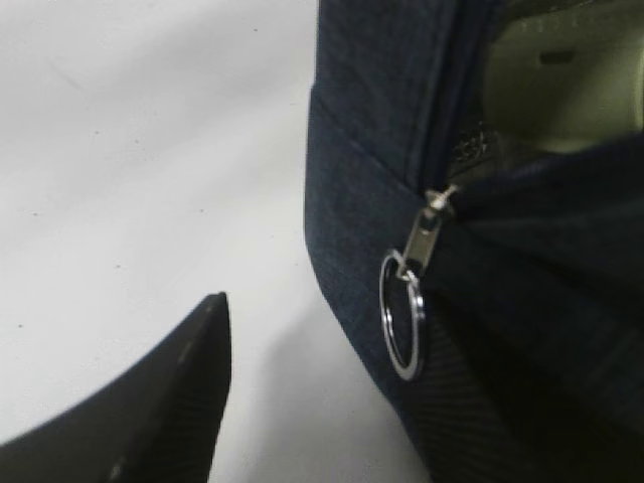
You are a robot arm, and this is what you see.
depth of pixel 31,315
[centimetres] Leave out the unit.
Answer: 19.1
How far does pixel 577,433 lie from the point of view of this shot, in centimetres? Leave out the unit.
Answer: 6.6
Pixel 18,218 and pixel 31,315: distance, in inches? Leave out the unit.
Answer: 2.1
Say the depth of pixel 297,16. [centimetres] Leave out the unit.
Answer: 30.9
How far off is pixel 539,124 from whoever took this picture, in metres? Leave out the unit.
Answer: 0.143
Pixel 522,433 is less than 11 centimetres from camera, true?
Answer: yes
